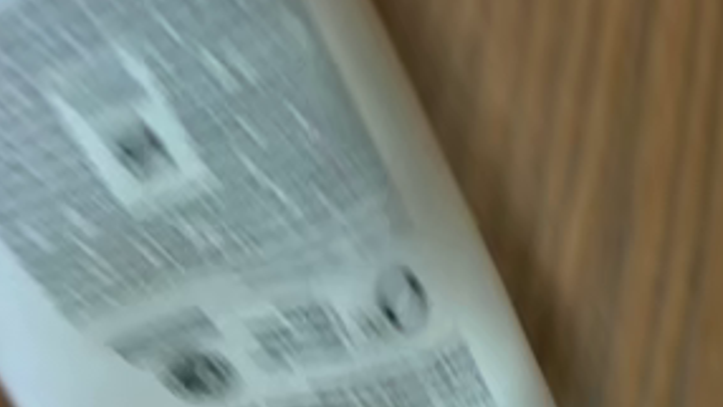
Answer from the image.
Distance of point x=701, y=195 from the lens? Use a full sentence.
The range from the camera to point x=701, y=195 is 5.8 in.
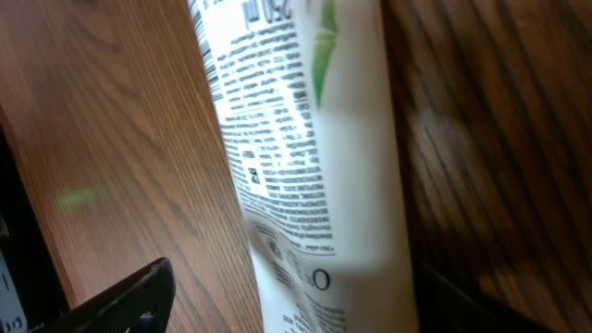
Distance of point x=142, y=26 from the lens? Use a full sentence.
The range from the camera to point x=142, y=26 is 5.8 in.
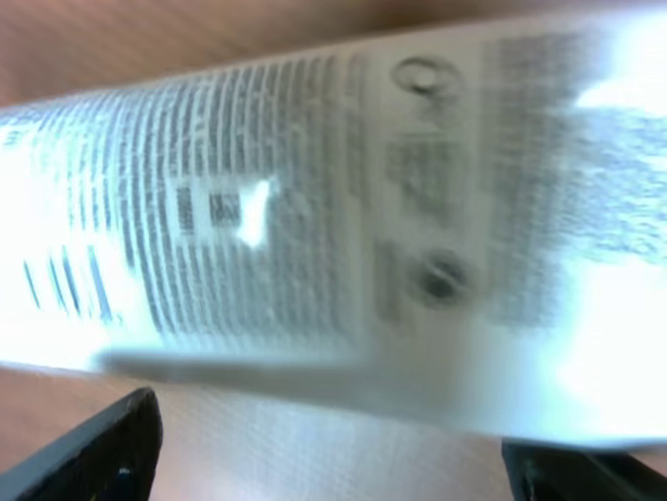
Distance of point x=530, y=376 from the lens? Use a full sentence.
The range from the camera to point x=530, y=376 is 2.5 in.
